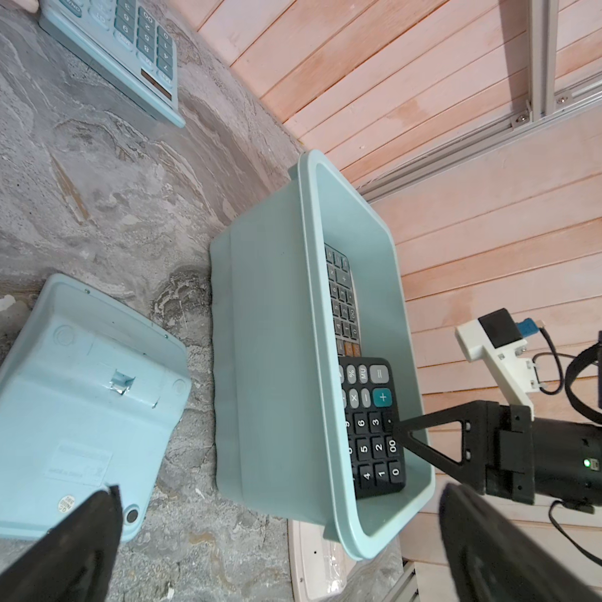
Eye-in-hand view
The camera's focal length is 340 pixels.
### Suppose the calculator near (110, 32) gets flicked horizontally so it leaves the picture as soon as possible. Does it go left or right?
Left.

### If a right-to-left scan line sweeps across the photo, does it pass the gripper after or before the calculator?
Before.

